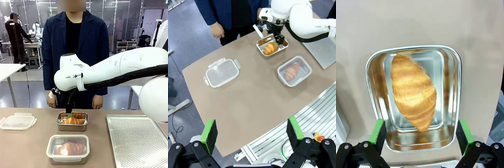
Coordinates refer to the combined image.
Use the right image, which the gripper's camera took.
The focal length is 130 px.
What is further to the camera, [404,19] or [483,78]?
[483,78]

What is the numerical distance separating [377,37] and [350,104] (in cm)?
14.7

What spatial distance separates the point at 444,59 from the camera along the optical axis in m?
0.204

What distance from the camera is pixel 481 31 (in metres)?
0.197

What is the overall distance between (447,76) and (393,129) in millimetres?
148

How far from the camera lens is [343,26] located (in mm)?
177

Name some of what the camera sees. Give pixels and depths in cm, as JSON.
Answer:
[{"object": "metal tin", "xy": [448, 101], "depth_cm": 21.9}]

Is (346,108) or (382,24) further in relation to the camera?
(346,108)

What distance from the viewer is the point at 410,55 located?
0.678ft

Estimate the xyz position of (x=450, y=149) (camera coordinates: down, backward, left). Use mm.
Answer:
(173, -299, -81)

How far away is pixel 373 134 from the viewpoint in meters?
0.106

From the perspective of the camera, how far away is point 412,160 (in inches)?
12.07

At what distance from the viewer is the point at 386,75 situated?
21.7 cm

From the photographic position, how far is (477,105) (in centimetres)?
25.3

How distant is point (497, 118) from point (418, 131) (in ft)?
3.286

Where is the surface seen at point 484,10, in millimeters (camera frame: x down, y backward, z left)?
(-135, -183, -117)

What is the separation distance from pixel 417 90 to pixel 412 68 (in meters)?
0.032

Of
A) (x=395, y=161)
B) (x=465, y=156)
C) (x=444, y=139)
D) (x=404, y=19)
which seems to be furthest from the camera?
(x=395, y=161)
